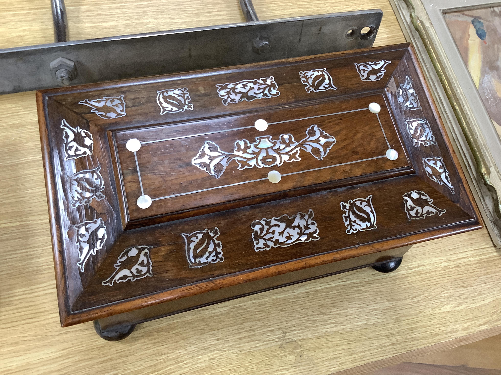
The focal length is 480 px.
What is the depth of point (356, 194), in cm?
36.2
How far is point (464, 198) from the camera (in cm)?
37.4
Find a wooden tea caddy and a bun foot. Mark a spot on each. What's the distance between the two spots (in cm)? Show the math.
Wooden tea caddy: at (217, 191), depth ≈ 34.5 cm
Bun foot: at (114, 332), depth ≈ 39.5 cm
Difference in the image plane ≈ 14.7 cm
Depth difference = 39.5 - 34.5 = 5.0 cm
Straight-line distance = sqrt(difference in the image plane^2 + depth difference^2) = sqrt(14.7^2 + 5.0^2) = 15.5 cm
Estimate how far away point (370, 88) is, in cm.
39.7
